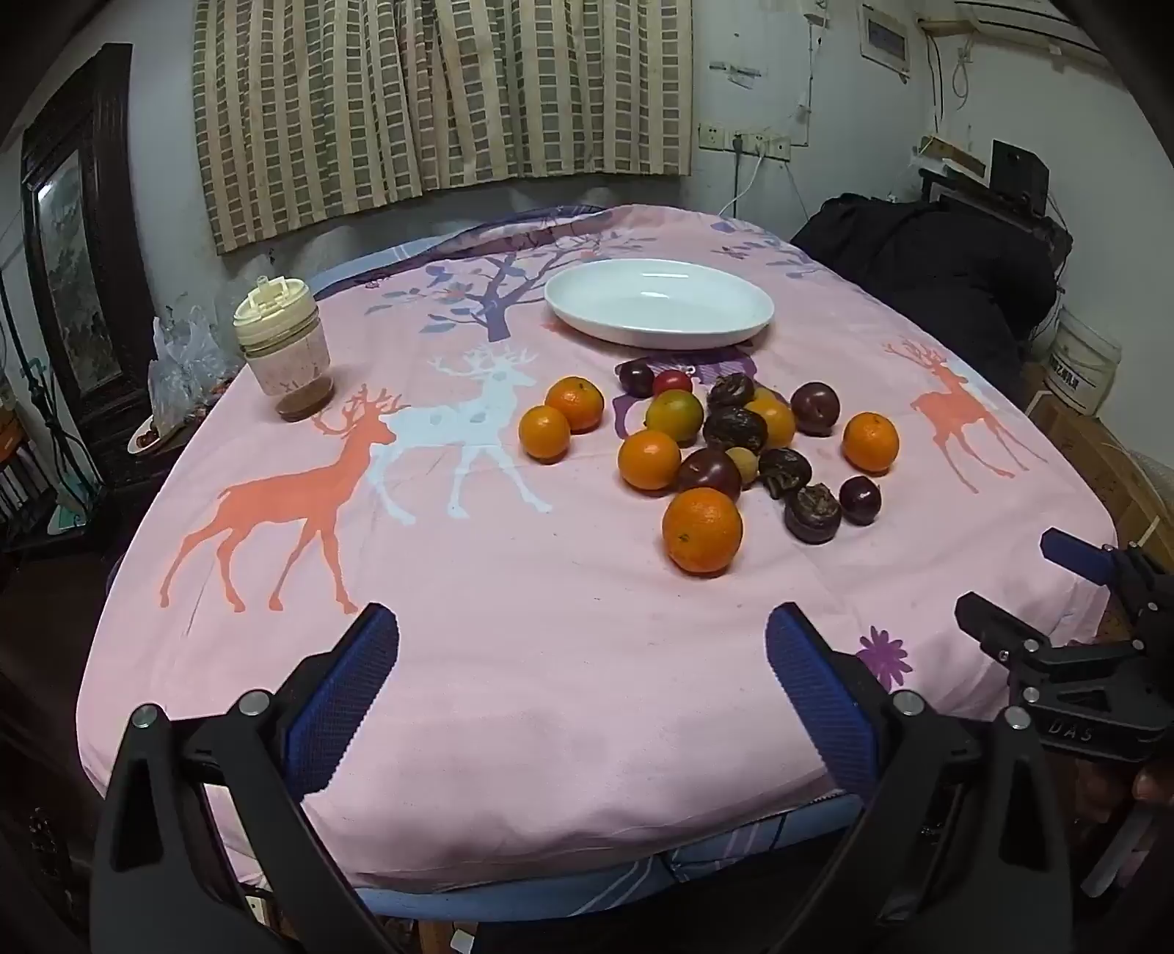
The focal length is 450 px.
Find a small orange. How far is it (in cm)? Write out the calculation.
Location: (703, 521)
Edges: (702, 487), (702, 573)
Span in pixels = 573 - 487 = 86 px
Physical span ~ 4.3 cm
Depth = focal length * physical span / span in pixels = 450 * 4.3 / 86 = 22.5 cm
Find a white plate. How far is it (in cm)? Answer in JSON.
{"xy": [642, 303], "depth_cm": 49.2}
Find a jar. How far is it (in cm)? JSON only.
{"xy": [279, 326], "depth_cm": 29.7}
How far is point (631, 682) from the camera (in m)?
0.178
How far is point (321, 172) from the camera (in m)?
0.868
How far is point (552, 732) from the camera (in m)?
0.163
